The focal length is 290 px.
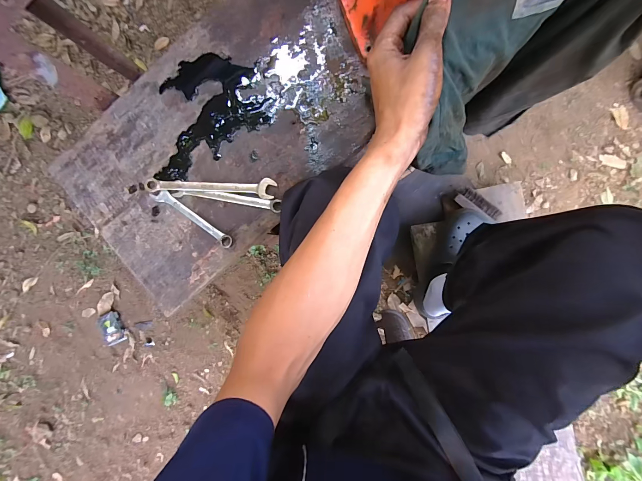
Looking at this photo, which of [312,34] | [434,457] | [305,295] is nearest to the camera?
[305,295]

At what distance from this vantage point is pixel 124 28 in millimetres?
882

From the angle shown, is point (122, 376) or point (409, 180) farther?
point (122, 376)

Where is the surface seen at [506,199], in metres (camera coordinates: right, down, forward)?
(0.465, -0.103, 0.733)

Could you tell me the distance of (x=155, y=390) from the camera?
0.893 metres

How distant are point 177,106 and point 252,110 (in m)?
0.109

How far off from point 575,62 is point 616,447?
993 millimetres

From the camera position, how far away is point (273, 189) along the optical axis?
0.414 metres

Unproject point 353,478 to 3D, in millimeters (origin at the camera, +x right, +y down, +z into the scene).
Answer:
(32, 239, 293)

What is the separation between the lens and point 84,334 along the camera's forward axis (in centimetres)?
90.1

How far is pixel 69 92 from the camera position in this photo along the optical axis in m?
0.398

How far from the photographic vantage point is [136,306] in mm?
899

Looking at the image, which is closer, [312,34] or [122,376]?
[312,34]

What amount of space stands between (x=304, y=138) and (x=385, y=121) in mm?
172

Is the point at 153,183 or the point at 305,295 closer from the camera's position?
the point at 305,295

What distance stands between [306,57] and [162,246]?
0.337m

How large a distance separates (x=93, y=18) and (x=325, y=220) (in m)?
1.121

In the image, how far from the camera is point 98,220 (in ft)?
1.421

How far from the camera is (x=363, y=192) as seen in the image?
265mm

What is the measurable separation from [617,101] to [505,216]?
430 mm

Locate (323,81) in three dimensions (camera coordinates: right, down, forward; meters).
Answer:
(0.004, -0.221, 0.406)

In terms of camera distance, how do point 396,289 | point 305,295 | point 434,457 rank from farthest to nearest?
point 396,289 > point 434,457 > point 305,295

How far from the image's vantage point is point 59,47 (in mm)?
885
